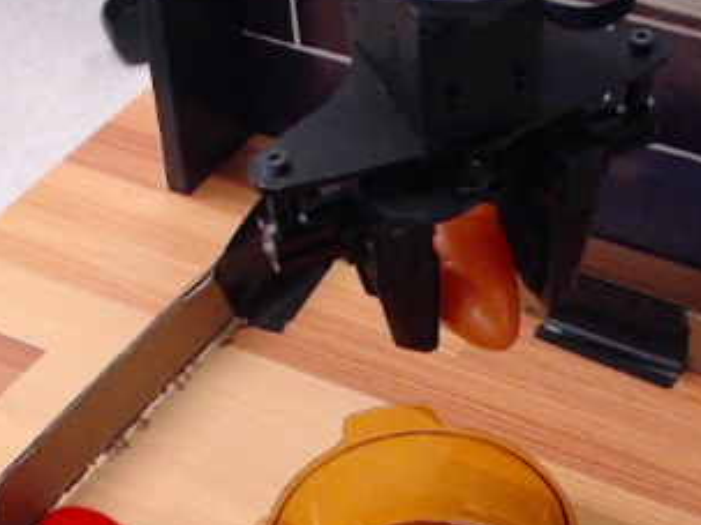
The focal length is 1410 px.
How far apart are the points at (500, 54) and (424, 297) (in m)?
0.068
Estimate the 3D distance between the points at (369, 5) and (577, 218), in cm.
7.3
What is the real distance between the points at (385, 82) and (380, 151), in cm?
1.9
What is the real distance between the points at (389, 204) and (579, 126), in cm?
5.1
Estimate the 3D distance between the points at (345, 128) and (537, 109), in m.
0.044
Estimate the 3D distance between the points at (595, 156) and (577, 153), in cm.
0.5
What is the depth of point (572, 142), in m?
0.334
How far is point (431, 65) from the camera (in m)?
0.292
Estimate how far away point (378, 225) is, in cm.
31.8
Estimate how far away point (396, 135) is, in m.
0.314
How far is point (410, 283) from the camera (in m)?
0.335
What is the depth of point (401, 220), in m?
0.320
